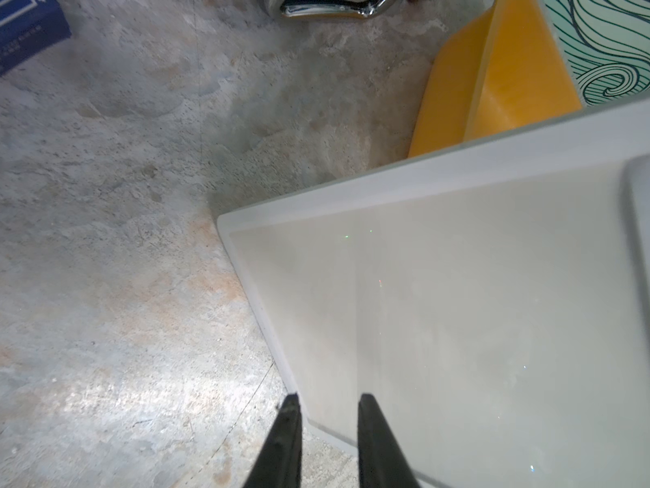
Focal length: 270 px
Operator: What's the range from the camera to the spot at pixel <259, 303>?
A. 8.4 centimeters B. 17.9 centimeters
Robot: B. 17.9 centimeters
Operator: distance from camera to the spot at pixel <570, 286>?
A. 7.8 centimeters B. 2.5 centimeters C. 4.4 centimeters
Robot: A. 7.8 centimeters
Operator: Along the viewing direction, how far away is the spot at pixel <291, 159>?
A. 5.8 centimeters B. 19.9 centimeters C. 3.2 centimeters D. 10.8 centimeters
Robot: B. 19.9 centimeters
Operator: Need depth of the spot at pixel <628, 248> from the camera.
A. 6.7 centimeters B. 11.0 centimeters
Robot: A. 6.7 centimeters
Operator: How far does the spot at pixel <258, 159> lie from the point of view of this shot?
A. 18.5 centimeters B. 10.6 centimeters
Robot: A. 18.5 centimeters
Operator: Seen from the camera, which is farther off, the spot at pixel <259, 88> or the spot at pixel <115, 380>?
A. the spot at pixel <115, 380> B. the spot at pixel <259, 88>
Robot: B. the spot at pixel <259, 88>
Operator: Tell me the distance between the spot at pixel <258, 159> and the spot at pixel <291, 159>.
A. 4.0 centimeters B. 2.5 centimeters
Robot: B. 2.5 centimeters
